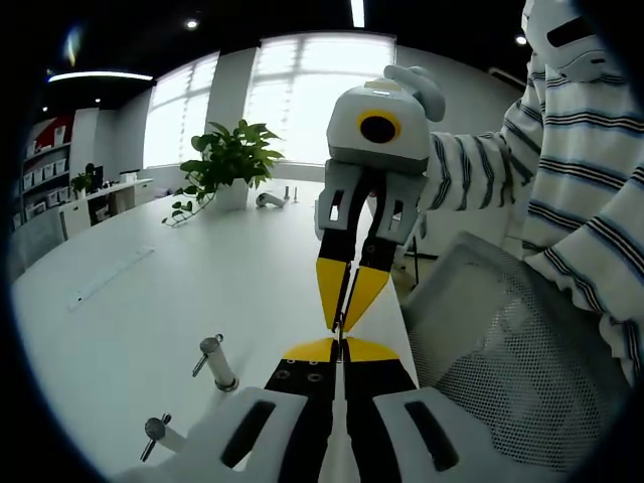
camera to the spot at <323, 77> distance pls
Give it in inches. Roughly 74.2 inches from the viewpoint.
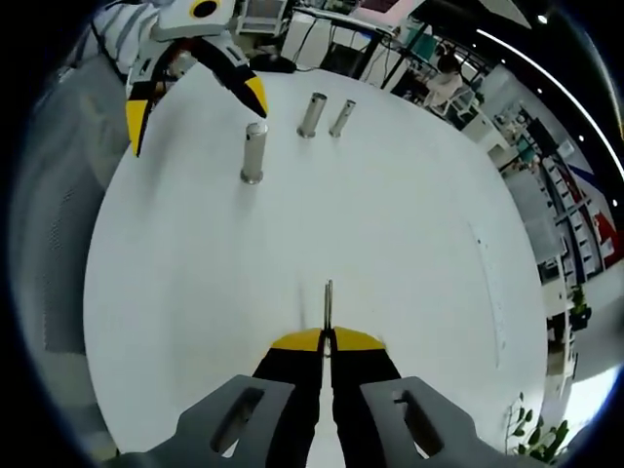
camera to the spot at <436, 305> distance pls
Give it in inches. Roughly 8.6 inches from the viewpoint.
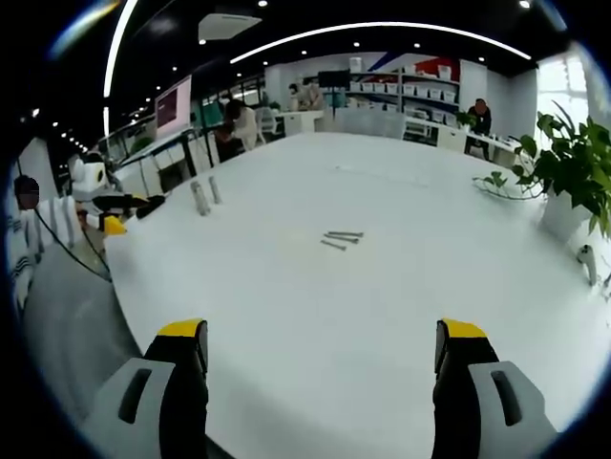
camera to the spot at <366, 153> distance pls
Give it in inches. Roughly 26.4 inches from the viewpoint.
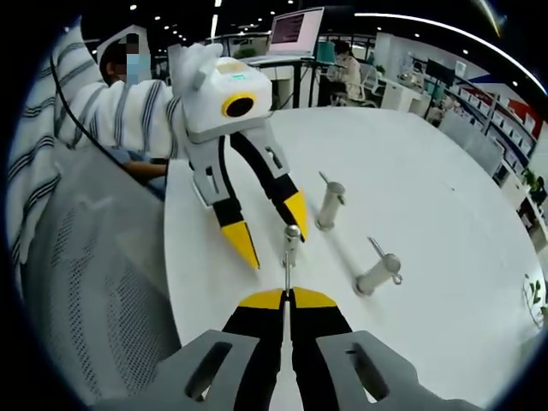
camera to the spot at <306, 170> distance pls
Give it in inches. Roughly 12.0 inches from the viewpoint.
